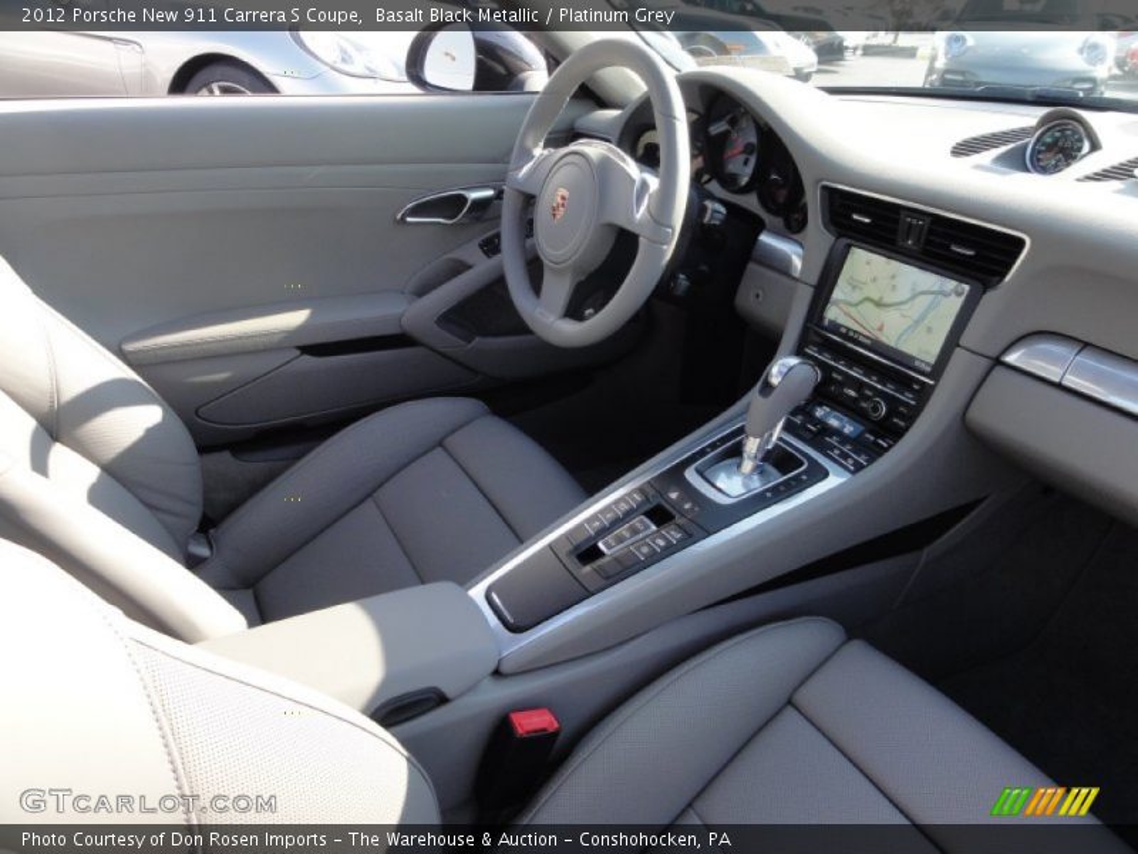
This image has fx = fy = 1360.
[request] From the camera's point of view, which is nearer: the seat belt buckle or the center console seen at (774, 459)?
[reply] Out of the seat belt buckle and the center console seen at (774, 459), closest to the camera is the seat belt buckle.
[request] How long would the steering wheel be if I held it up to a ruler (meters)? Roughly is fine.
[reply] The longest measurement of the steering wheel is around 0.4m.
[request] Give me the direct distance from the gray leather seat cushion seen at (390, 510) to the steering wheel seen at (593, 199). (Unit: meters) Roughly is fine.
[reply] The distance of the gray leather seat cushion seen at (390, 510) from the steering wheel seen at (593, 199) is about 0.4m.
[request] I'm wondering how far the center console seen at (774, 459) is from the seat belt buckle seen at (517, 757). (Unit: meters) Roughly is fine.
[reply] Between the seat belt buckle seen at (517, 757) and the center console seen at (774, 459), the distance is 0.5m.
